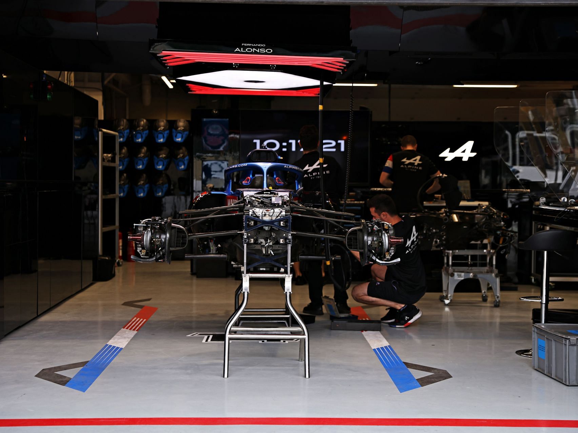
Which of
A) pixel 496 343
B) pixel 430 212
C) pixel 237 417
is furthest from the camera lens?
pixel 430 212

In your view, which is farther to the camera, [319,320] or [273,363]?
[319,320]

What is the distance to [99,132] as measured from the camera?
8.73 m

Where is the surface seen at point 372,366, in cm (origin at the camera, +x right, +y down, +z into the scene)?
(58, 104, 441)

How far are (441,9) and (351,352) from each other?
303 centimetres

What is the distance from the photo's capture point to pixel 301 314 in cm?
614

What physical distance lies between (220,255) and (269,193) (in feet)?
2.33

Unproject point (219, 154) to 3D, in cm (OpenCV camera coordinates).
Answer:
(-103, -92, 948)

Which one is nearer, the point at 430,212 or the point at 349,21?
the point at 349,21

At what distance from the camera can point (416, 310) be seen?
5.71 meters

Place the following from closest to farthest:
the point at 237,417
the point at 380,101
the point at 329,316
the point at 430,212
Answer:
1. the point at 237,417
2. the point at 329,316
3. the point at 430,212
4. the point at 380,101

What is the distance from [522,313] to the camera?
6.43m

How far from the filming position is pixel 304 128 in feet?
21.0

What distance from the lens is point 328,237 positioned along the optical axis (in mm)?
4459

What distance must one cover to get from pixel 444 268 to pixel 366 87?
330 inches

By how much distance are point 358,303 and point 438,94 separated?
9859 mm

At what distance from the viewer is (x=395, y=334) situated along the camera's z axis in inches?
214

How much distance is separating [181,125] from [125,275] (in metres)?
3.48

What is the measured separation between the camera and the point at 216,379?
161 inches

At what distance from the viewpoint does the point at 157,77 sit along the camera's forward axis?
14597 millimetres

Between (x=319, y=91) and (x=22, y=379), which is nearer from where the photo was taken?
(x=22, y=379)

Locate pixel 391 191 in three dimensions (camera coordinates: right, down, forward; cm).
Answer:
(145, -36, 900)

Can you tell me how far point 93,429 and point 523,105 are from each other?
16.5 ft
